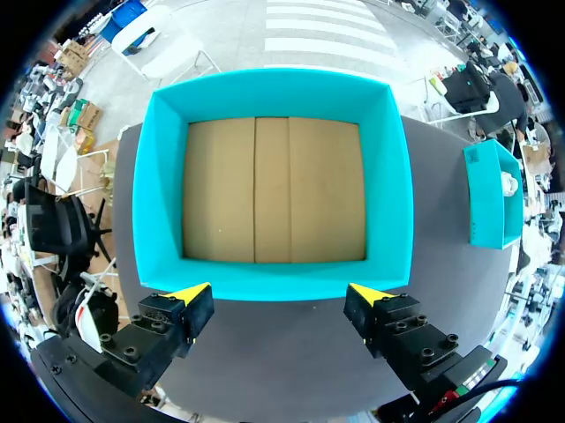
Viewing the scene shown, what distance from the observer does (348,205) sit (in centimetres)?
33.6

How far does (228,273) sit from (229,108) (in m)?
0.287

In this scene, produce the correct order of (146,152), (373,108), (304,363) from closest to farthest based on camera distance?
1. (146,152)
2. (373,108)
3. (304,363)

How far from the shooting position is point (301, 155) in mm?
333

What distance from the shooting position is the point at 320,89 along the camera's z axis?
238 mm

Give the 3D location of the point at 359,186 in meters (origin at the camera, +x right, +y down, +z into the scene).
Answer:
(0.153, -0.057, 0.337)

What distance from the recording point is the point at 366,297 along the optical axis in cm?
8.3

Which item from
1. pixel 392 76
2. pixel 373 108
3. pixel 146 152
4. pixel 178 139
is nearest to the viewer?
pixel 146 152

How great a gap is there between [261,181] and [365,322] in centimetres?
29.1

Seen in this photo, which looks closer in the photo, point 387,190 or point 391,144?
point 391,144

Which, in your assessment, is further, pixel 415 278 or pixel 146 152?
pixel 415 278

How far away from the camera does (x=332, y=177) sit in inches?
13.19

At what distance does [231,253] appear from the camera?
33.2 centimetres

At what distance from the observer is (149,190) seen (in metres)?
0.229

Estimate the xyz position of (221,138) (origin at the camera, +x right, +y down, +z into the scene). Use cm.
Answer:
(-11.6, -15.1, 33.0)

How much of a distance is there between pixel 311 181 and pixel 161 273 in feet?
0.987

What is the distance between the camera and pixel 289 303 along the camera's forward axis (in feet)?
1.114

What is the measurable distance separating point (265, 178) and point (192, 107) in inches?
7.76

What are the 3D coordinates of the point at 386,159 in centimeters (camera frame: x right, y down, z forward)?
(16.4, -8.9, 24.9)

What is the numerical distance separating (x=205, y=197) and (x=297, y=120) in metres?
0.233

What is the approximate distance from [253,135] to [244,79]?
0.402 feet

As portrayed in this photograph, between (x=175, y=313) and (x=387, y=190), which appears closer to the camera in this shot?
(x=175, y=313)

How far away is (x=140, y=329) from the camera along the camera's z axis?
0.049 metres
